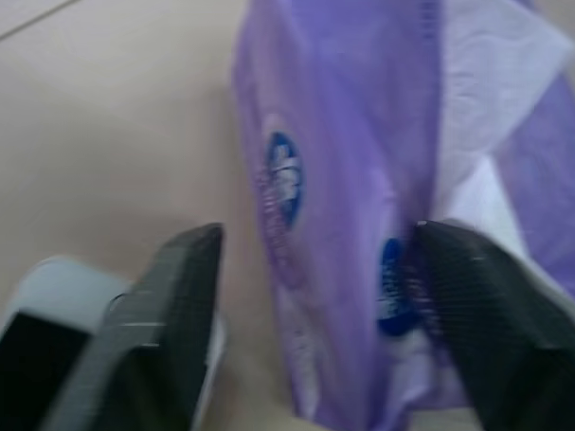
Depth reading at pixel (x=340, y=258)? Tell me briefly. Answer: Roughly 8.5 centimetres.
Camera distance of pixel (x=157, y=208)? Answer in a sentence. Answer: The depth is 11.4 centimetres.
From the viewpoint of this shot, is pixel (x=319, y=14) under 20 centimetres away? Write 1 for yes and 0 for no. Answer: 1
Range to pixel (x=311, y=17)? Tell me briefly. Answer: 9.2 centimetres.
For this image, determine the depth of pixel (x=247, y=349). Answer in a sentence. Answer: Pixel (x=247, y=349) sits about 10.7 centimetres away.
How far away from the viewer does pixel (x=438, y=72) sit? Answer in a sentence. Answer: It's 9.9 centimetres away.
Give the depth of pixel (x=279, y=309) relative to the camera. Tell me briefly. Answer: Maybe 10.5 centimetres.
